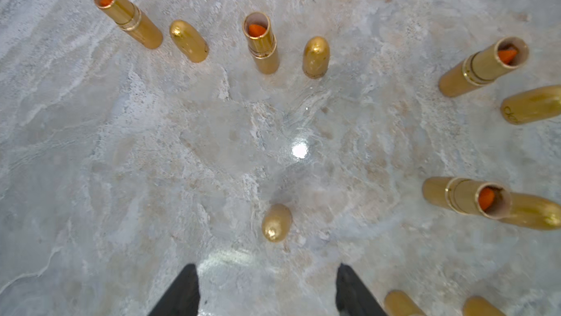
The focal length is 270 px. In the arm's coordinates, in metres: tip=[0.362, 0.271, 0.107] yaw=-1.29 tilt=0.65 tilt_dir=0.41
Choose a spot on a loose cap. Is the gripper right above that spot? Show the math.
Loose cap: pixel (277, 222)
Where the gripper would land: (284, 237)
Gap right in the image ≈ -0.004 m
Gap up in the image ≈ 0.007 m
Image right, in the arm's axes = (cos(yaw), sin(yaw)) = (cos(-1.29), sin(-1.29)) = (0.277, -0.961)
Image up, in the arm's axes = (-sin(yaw), cos(yaw)) = (0.961, 0.277)
Move = gap right * image right + gap up * image up = -0.004 * (0.277, -0.961) + 0.007 * (0.961, 0.277) = (0.006, 0.006) m
Goal = tip + move = (0.362, 0.271) + (0.006, 0.006) = (0.368, 0.277) m
Distance to move = sqrt(0.006^2 + 0.006^2) = 0.008 m
Lined up (within 0.02 m)? 0.008 < 0.02, so yes
